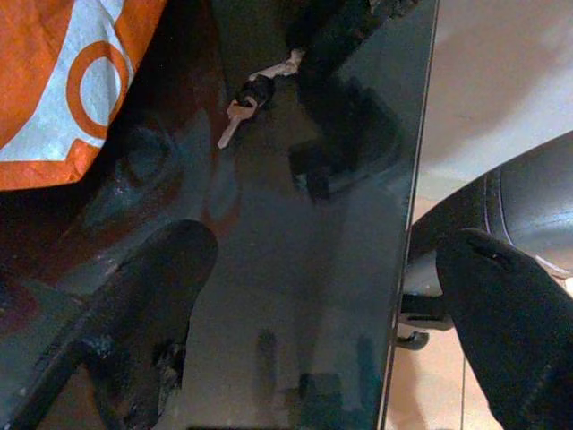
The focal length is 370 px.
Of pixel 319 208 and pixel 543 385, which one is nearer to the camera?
pixel 543 385

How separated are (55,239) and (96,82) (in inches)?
4.05

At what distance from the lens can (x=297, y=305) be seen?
20.9cm

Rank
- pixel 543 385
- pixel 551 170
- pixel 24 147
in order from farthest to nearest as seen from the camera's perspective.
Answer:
1. pixel 551 170
2. pixel 24 147
3. pixel 543 385

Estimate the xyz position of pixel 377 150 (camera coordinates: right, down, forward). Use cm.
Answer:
(5.9, -4.3, 24.6)

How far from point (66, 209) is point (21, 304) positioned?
0.209ft

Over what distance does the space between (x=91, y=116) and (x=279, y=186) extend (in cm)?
12.3

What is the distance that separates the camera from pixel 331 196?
234 mm

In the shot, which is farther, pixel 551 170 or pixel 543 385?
pixel 551 170

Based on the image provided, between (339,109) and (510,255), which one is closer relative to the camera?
(510,255)

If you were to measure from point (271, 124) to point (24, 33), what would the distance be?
0.470ft

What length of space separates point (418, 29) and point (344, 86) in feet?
0.276

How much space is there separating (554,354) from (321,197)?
179mm

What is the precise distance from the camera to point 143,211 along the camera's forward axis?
0.239 m

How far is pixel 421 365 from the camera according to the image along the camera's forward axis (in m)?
0.909

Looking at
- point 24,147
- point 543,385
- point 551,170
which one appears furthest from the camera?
point 551,170

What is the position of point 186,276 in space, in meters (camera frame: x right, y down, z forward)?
(-0.023, 0.014, 0.082)

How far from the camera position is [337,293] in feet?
0.690

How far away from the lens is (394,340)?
7.92 inches

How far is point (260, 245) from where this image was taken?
224mm

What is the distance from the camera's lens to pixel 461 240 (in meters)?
0.092

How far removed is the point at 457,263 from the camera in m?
0.091

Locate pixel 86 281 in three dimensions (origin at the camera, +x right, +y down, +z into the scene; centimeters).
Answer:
(-12.5, 4.2, 22.4)
